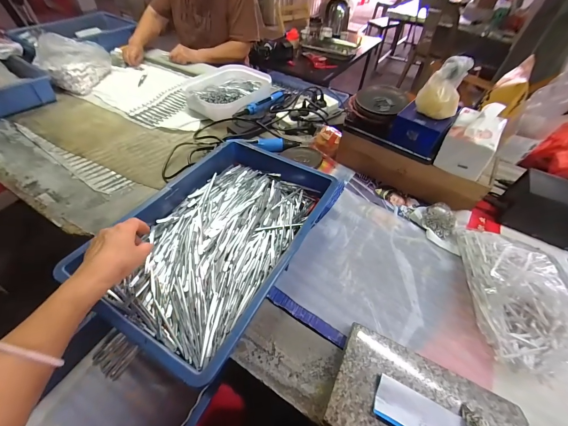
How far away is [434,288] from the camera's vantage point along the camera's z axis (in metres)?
0.465

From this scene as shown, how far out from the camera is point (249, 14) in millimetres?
1095

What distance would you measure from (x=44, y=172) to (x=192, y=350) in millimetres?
603

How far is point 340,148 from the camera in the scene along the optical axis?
68.0 cm

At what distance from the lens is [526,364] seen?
37.2cm

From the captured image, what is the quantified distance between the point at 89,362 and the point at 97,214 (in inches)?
11.53

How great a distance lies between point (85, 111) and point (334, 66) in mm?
1292

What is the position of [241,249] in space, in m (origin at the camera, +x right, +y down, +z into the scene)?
(-0.078, 0.066, 0.459)

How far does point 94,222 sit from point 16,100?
602mm

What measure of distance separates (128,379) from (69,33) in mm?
1556

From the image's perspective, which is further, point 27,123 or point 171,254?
point 27,123

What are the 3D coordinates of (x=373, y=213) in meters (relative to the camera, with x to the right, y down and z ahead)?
(0.207, 0.002, 0.584)

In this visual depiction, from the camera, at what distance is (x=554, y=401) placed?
0.362m

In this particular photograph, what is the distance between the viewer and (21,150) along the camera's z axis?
66.9cm

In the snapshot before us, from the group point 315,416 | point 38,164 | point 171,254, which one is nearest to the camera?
point 315,416

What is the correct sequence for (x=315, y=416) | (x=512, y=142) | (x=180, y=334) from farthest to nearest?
(x=512, y=142) > (x=180, y=334) > (x=315, y=416)

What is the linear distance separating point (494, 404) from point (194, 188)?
1.983ft

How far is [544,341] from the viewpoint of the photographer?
0.379 metres

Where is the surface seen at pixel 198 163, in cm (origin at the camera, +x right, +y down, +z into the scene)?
(-18.6, -10.8, 55.2)

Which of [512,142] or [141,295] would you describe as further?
[512,142]

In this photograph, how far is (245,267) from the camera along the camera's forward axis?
1.452 ft

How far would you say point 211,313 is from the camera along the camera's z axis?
1.268ft

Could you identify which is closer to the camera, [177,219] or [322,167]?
[177,219]
